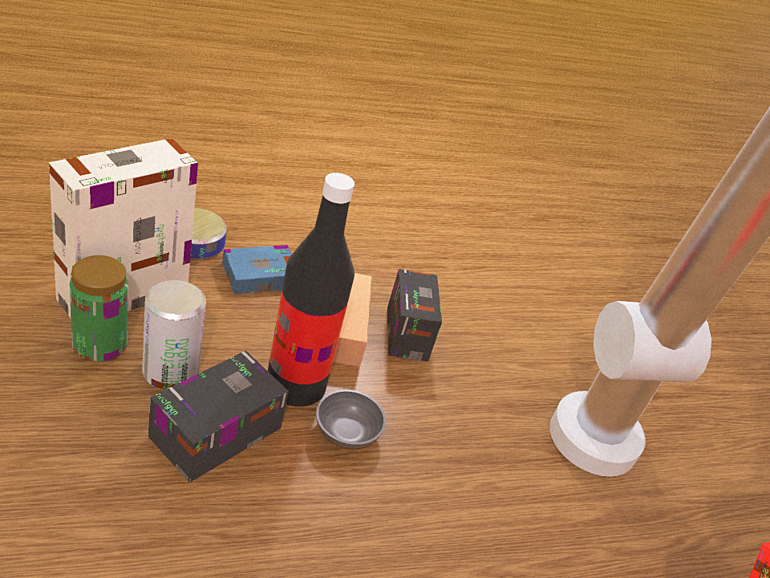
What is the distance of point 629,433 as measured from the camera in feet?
3.228

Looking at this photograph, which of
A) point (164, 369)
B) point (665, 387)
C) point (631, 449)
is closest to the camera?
point (164, 369)

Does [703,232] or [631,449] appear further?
[631,449]

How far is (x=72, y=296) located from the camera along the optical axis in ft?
2.924

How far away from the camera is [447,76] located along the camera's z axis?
181.8 cm

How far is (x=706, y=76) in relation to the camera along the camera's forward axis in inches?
86.91

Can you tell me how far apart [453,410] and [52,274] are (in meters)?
0.554

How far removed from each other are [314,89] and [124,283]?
835 mm

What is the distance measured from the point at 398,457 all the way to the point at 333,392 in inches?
4.31

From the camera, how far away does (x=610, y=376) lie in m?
0.905

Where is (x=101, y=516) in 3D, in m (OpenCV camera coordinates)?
(-0.285, 0.228, 0.796)

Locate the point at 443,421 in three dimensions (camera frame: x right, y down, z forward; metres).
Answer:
(0.074, 0.167, 0.997)

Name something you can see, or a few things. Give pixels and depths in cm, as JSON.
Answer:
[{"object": "jar", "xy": [99, 307], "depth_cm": 88.9}, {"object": "can", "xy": [172, 333], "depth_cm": 87.5}]

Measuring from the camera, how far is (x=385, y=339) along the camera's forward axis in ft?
3.573

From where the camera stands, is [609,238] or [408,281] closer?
[408,281]

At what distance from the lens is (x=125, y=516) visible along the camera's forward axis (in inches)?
31.57

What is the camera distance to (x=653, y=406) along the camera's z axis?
1105 mm

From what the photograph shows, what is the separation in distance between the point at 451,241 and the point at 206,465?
61.0cm
